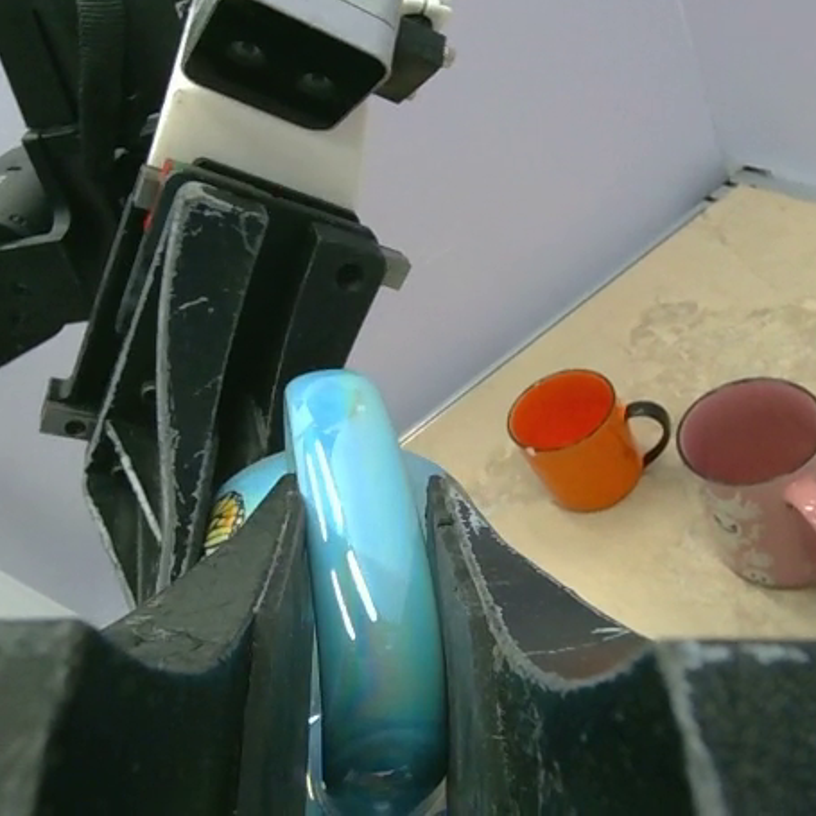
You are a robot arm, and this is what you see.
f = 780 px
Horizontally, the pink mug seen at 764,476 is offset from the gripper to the right.
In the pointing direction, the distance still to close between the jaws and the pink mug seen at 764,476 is 191mm.
